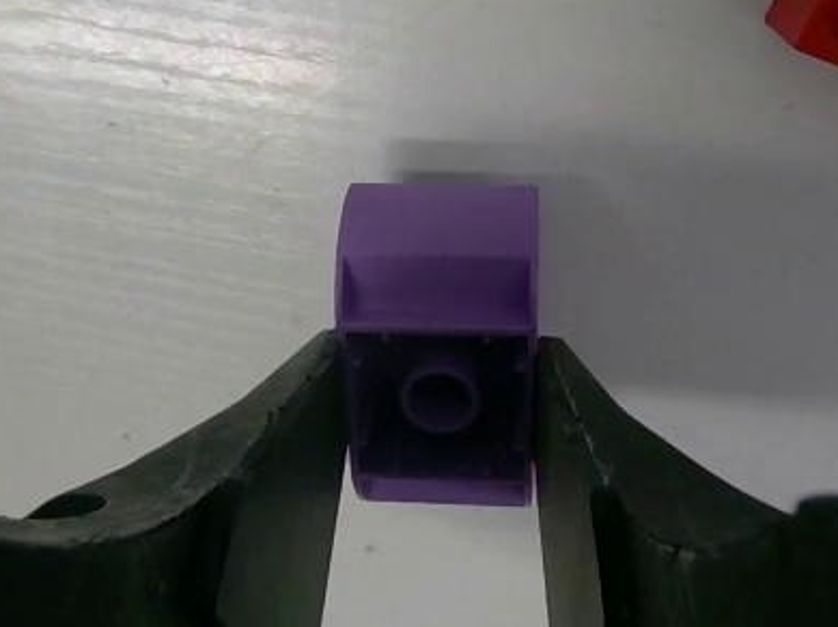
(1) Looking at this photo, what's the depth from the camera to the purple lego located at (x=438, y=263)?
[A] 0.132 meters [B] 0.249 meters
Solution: A
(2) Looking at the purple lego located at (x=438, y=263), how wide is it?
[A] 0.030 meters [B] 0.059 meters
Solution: A
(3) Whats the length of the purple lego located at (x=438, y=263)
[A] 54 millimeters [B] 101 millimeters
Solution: A
